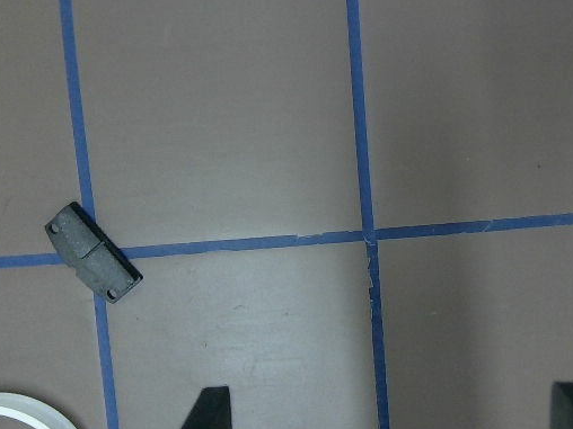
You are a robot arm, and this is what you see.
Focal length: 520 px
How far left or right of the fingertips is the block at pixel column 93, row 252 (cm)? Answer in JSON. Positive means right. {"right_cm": -23}
